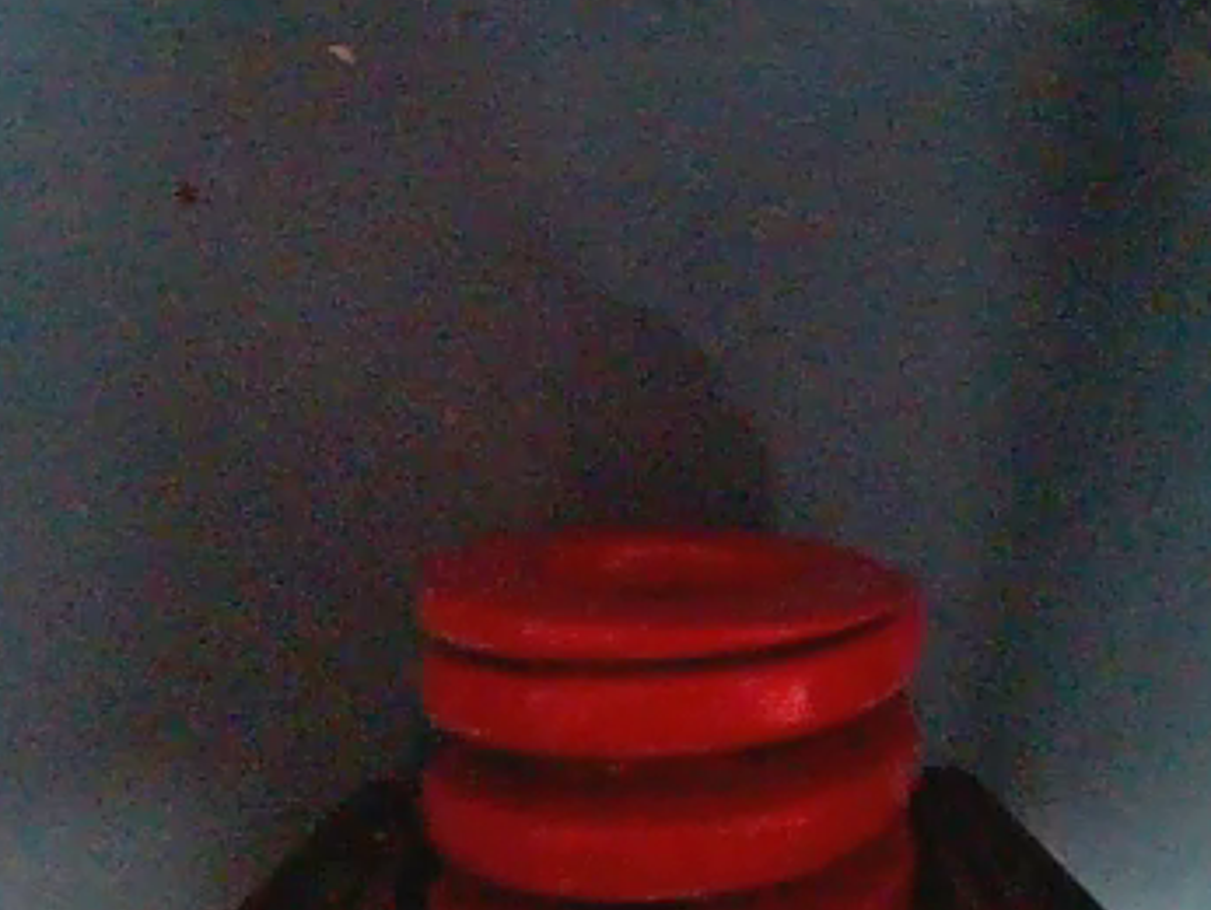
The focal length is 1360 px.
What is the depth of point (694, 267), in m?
0.094
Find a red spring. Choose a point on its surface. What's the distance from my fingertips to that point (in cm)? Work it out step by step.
Where the fingertips would meet: at (677, 840), depth: about 9.6 cm
Red spring: at (670, 771), depth: about 7.5 cm
Forward = object depth - fingertip depth = 7.5 - 9.6 = -2.1 cm
Right of the fingertips: about -0.1 cm
Down from the fingertips: about -1.1 cm
Straight-line distance = sqrt(forward^2 + right^2 + down^2) = sqrt((-2.1)^2 + (-0.1)^2 + (-1.1)^2) = 2.4 cm
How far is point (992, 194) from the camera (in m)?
0.095
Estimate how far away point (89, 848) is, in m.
0.095
